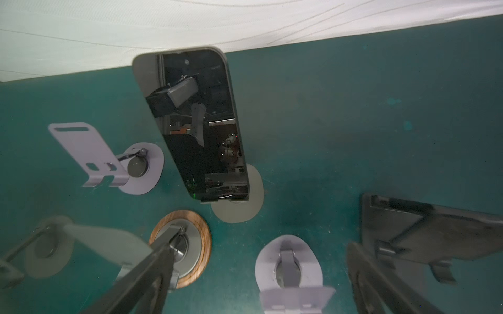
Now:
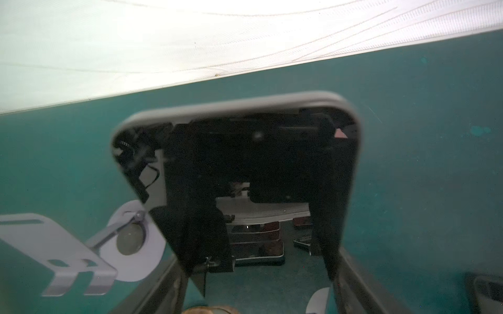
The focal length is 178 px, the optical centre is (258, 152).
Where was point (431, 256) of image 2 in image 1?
[342, 183]
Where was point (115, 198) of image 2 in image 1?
[126, 141]
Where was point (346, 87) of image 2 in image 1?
[303, 65]
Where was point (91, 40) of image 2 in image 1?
[108, 20]
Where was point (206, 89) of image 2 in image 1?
hidden
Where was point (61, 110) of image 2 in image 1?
[84, 76]
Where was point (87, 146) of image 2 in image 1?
[105, 104]
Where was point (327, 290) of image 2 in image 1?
on the gripper
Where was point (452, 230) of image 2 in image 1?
[359, 167]
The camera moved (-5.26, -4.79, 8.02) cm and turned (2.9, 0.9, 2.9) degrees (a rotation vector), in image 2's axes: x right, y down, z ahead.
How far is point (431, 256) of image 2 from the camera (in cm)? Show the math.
In image 1: (342, 183)
Lens distortion: small, but non-square pixels can throw off triangulation
Depth by eye ~ 17.5 cm
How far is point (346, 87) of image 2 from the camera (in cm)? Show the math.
In image 1: (303, 65)
Lens distortion: small, but non-square pixels can throw off triangulation
Depth by eye ~ 24.6 cm
